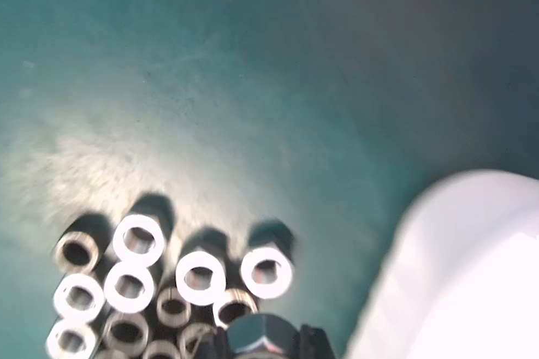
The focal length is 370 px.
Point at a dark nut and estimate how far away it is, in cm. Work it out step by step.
Pixel: (264, 337)
Endpoints: (232, 358), (296, 358)
Span in the image = 296 - 232 = 64 px
Physical span ≈ 1.5 cm
Distance = focal length · physical span / span in the image = 370 · 1.5 / 64 = 8.7 cm
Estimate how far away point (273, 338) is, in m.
0.08
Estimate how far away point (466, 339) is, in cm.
19.8
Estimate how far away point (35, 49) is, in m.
0.17
